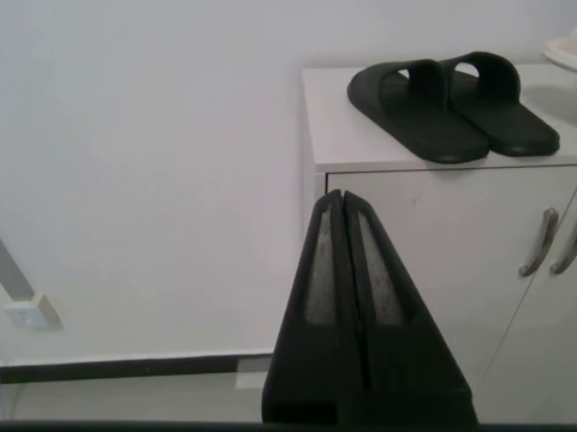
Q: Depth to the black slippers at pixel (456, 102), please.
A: 32.8 centimetres
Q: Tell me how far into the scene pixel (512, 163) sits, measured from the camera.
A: 27.8 centimetres
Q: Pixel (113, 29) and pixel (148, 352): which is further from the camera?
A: Pixel (148, 352)
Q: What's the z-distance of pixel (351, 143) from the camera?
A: 29.1 centimetres
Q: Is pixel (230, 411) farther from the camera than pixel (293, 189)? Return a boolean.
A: True
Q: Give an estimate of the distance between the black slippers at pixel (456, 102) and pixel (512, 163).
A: 8.0 centimetres
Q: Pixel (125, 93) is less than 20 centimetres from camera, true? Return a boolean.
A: False
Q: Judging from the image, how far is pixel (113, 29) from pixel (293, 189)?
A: 28.4 centimetres
